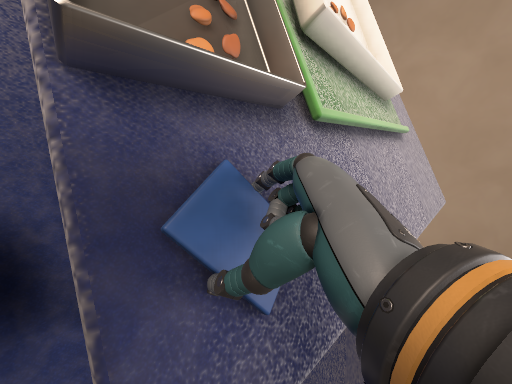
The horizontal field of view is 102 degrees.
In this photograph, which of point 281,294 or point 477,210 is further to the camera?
point 477,210

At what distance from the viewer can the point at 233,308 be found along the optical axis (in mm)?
176

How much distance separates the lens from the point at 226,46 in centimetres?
25.8

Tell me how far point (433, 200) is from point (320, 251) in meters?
0.836

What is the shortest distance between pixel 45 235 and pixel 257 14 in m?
0.834

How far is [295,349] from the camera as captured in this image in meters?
0.201

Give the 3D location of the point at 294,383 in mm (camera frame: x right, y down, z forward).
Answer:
(35, 174, 190)

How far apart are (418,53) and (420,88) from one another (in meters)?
0.256

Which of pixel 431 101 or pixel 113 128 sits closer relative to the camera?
pixel 113 128

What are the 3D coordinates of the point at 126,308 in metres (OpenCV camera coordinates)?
(-0.083, 0.074, 0.134)

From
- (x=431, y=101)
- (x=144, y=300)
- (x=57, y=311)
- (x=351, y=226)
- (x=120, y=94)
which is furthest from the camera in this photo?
(x=431, y=101)

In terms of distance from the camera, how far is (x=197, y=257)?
6.28 inches

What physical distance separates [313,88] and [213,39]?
16.2 cm

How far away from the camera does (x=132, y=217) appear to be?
0.150 meters

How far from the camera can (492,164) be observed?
138.5cm

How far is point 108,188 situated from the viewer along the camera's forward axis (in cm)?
14.7

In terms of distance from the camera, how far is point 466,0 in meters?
1.365

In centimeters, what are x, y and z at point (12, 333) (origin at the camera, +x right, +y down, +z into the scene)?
(-64.6, 37.5, 55.5)

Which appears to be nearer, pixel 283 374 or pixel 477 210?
pixel 283 374

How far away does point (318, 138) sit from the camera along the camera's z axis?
34.9 cm

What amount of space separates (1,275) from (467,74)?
249.5cm

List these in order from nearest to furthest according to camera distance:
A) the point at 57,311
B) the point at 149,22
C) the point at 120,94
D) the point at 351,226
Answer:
the point at 351,226 < the point at 120,94 < the point at 149,22 < the point at 57,311

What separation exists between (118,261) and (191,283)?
53 millimetres
